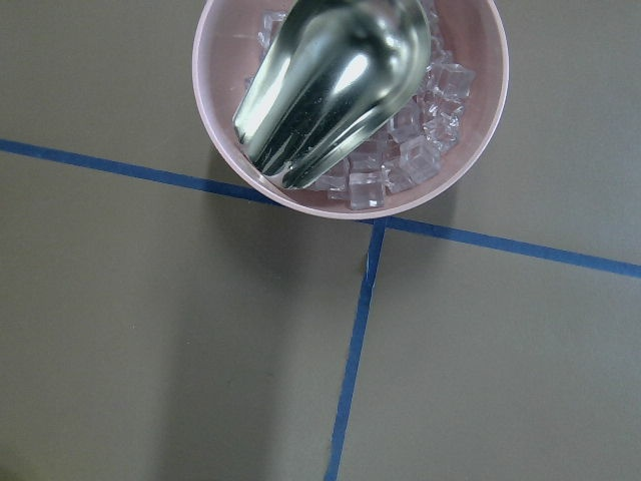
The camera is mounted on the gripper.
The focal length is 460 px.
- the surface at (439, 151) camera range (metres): 0.333
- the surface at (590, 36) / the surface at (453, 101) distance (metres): 0.163
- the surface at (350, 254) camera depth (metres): 0.381
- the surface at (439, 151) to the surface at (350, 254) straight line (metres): 0.108
